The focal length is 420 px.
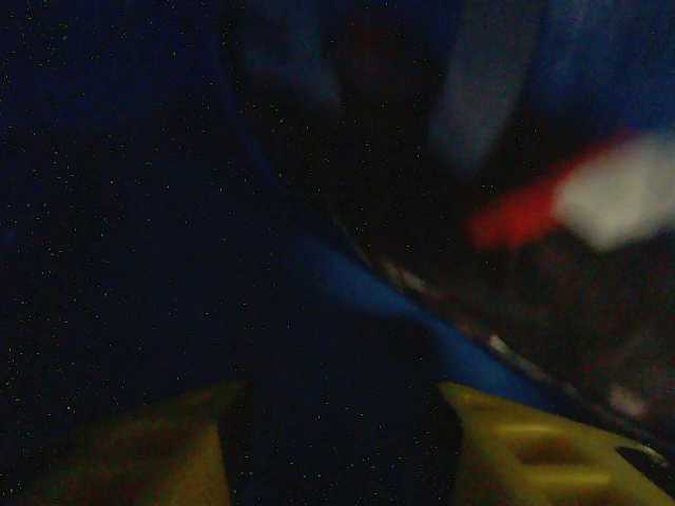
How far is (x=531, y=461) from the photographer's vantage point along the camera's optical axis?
0.073 m

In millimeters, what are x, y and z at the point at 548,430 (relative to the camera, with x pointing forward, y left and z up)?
(70, -36, -30)

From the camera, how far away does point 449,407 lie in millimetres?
79

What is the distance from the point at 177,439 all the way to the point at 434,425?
0.054 meters

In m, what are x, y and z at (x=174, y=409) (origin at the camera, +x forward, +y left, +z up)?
(0.075, 0.029, -0.028)

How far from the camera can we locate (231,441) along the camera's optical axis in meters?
0.078

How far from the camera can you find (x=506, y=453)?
0.205 ft

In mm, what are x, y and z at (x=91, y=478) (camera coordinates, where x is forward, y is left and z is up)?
(58, 35, -32)

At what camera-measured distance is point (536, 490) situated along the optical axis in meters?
0.055

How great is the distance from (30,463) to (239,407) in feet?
0.113

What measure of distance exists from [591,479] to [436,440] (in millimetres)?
36

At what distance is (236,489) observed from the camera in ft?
0.271

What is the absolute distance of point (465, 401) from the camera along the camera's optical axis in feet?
0.260

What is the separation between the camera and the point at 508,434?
0.070 m

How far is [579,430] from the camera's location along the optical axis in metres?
0.068
